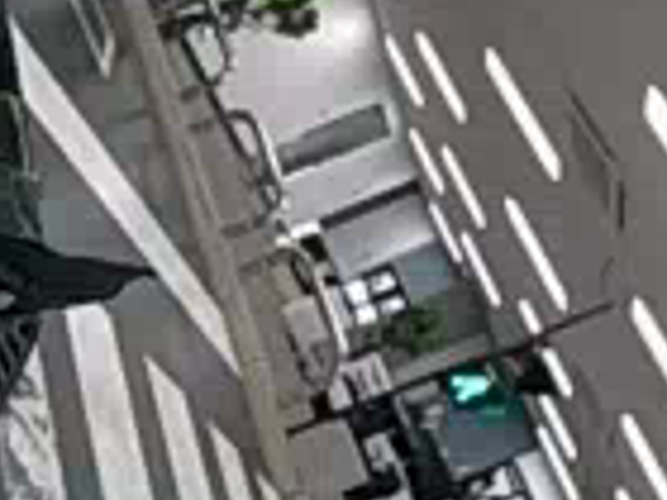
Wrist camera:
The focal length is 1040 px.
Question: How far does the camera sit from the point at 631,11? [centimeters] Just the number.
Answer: 495.6

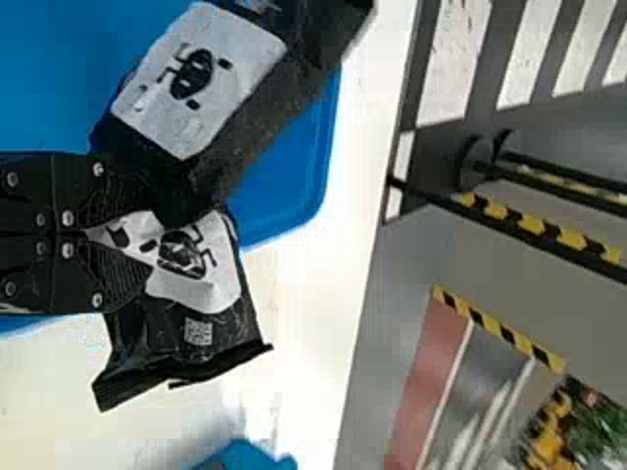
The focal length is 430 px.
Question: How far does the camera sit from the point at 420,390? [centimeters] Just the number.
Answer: 356.1

